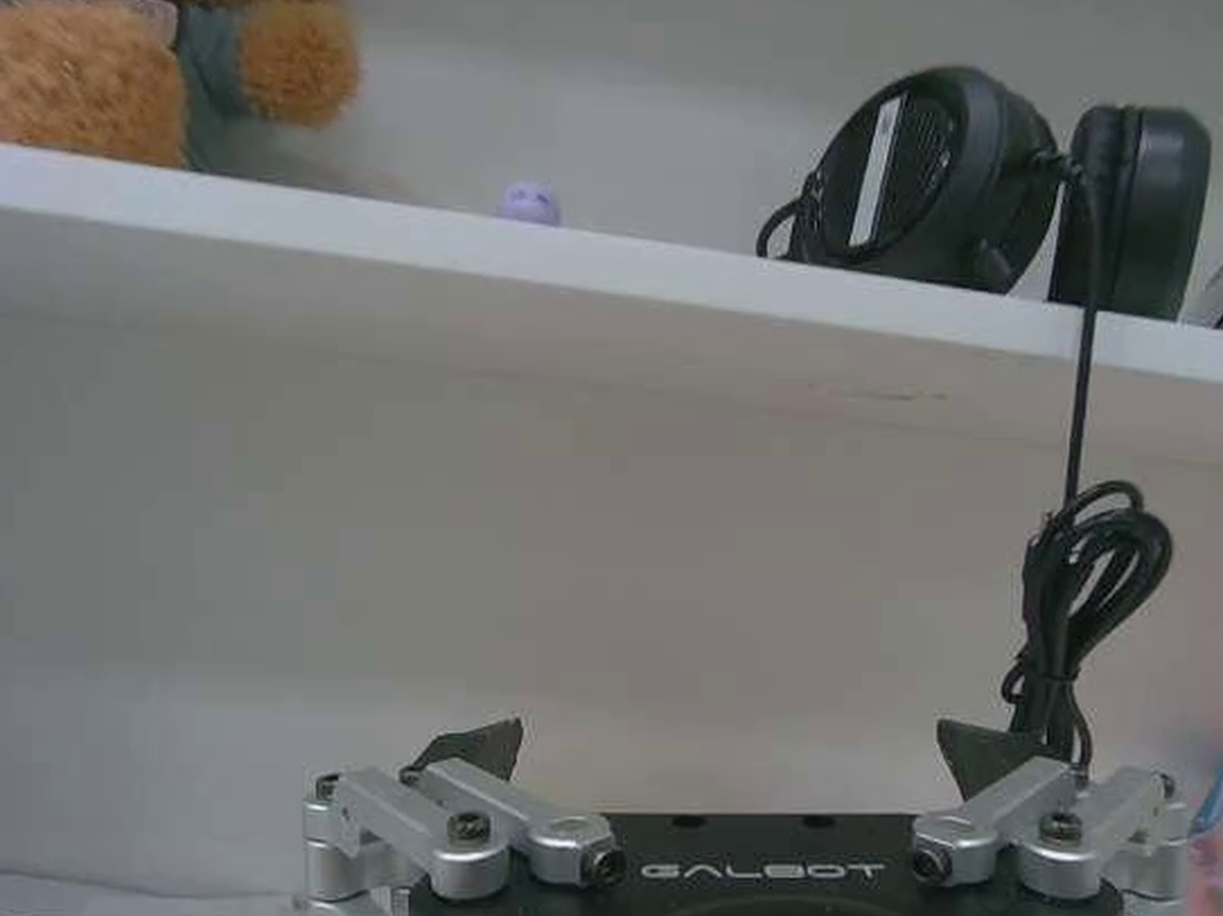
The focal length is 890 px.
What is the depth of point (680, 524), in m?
0.517
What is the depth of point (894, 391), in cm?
39.9
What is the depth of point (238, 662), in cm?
48.9
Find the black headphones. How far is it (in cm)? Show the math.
Position in the image: (937, 179)
Edges: (825, 155), (1201, 214)
Size in the image = sqrt((1201 - 825)**2 + (214 - 155)**2) = 381 px
Actual size ~ 14.4 cm
Depth = focal length * actual size / size in the image = 890 * 14.4 / 381 = 33.6 cm
